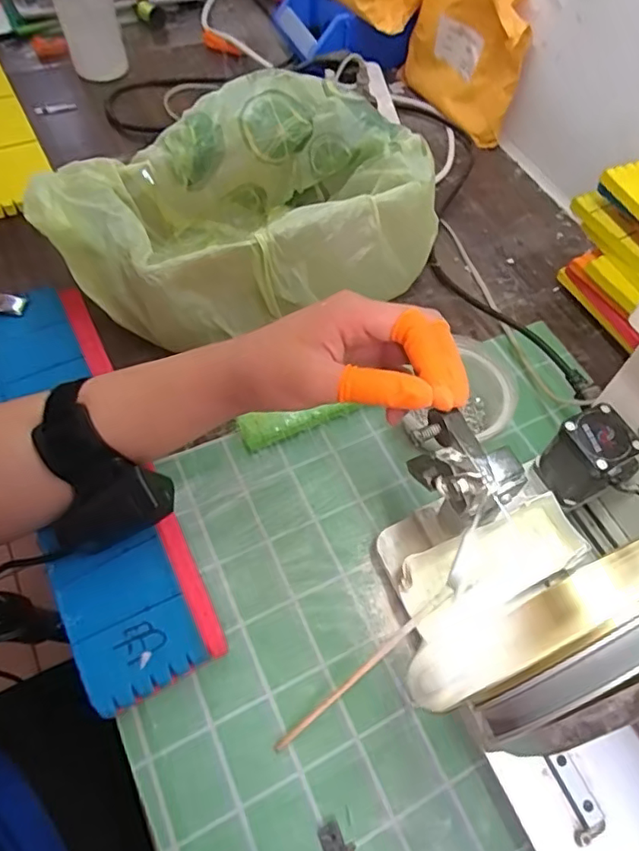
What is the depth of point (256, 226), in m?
0.457
